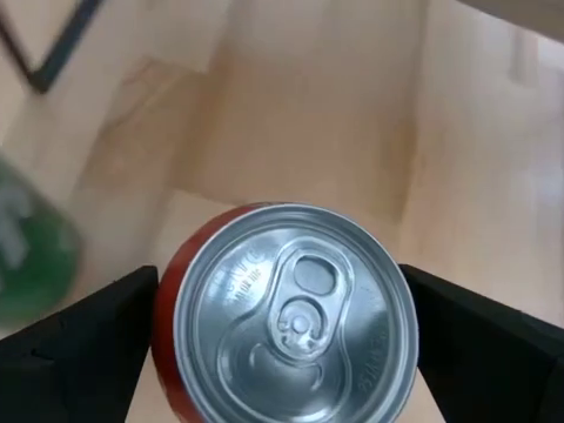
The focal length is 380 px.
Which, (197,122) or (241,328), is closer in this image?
(241,328)

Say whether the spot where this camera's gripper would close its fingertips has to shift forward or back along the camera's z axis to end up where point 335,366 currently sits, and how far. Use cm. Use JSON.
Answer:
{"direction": "back", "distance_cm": 2.4}

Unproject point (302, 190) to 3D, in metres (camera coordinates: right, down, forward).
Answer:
(0.011, -0.012, 0.225)

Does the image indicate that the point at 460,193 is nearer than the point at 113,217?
No

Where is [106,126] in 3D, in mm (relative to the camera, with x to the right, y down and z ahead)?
(-99, -48, 204)

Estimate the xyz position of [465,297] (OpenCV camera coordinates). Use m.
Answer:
(0.039, 0.019, 0.086)

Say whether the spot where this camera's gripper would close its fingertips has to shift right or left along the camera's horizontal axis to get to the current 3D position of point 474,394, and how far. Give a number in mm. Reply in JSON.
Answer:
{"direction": "right", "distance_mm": 38}

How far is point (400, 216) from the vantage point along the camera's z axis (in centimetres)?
23.8

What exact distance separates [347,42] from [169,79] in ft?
0.41

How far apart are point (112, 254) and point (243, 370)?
0.439ft

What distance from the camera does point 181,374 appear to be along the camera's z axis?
0.08m

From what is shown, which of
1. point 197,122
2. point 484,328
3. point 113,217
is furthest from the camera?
point 197,122

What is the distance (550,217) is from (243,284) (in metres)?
0.26

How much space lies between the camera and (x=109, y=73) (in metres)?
0.21

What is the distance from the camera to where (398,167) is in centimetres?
24.7

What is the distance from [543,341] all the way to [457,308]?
0.02 m

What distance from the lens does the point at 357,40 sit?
0.878 ft

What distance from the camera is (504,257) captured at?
0.25 m

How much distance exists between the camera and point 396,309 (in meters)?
0.09

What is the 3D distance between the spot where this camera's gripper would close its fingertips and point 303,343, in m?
0.03

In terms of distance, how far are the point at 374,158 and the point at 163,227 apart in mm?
135

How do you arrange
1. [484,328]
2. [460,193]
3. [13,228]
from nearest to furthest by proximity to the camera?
[484,328], [13,228], [460,193]

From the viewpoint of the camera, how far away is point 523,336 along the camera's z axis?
6.8 cm

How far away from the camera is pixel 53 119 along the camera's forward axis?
198 mm

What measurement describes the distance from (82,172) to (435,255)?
0.683ft

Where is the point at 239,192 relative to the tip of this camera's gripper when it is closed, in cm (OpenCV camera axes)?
(-2.4, -3.0, 10.5)
